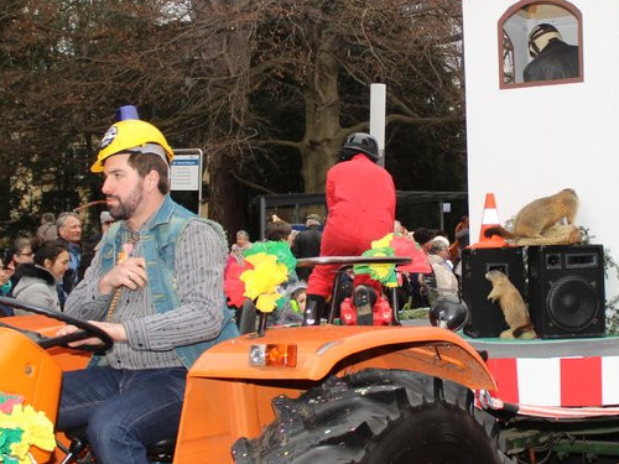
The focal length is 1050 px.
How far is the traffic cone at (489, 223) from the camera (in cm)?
700.4
